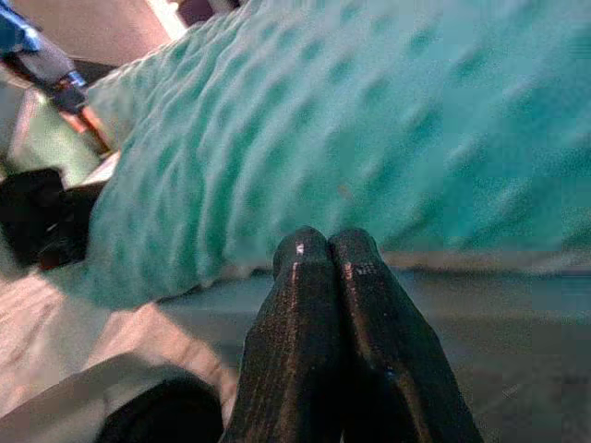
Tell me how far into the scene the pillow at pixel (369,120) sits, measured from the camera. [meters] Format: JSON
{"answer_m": 0.119}

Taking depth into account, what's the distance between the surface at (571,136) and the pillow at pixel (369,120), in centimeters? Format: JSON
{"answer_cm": 5.3}

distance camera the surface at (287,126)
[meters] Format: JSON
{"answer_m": 0.140}

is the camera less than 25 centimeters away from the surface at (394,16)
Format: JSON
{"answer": true}

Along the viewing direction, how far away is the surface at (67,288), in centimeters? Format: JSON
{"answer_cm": 27.1}

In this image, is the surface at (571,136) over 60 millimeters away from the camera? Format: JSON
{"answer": true}

